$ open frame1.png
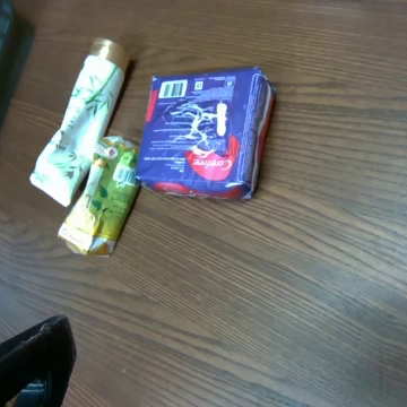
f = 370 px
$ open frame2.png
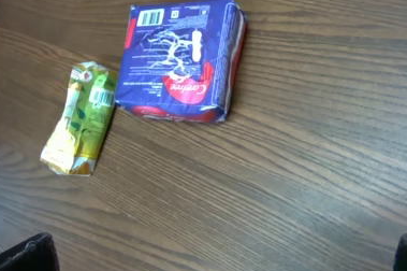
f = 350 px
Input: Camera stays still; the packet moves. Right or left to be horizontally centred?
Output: right
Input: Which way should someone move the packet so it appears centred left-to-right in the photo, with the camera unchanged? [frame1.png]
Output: right
